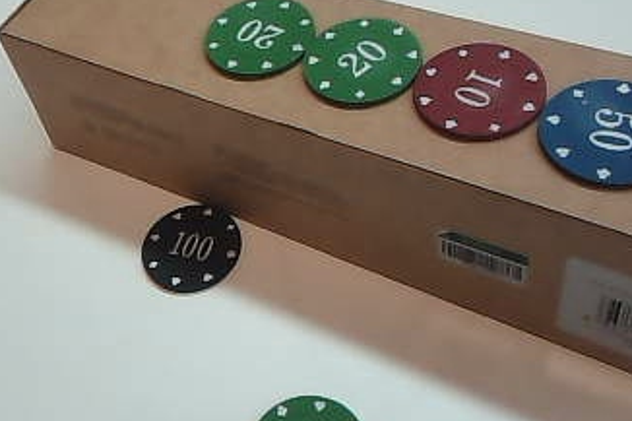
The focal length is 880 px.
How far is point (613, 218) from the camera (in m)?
0.232
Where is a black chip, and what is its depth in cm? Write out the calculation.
Location: (190, 251)
Edge pixels: (142, 249), (239, 249)
Size in the image = 239 - 142 = 97 px
Real size ~ 3.8 cm
Distance from the camera = focal length * real size / size in the image = 880 * 3.8 / 97 = 34.5 cm
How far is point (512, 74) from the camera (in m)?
0.266
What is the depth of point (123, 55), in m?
0.313
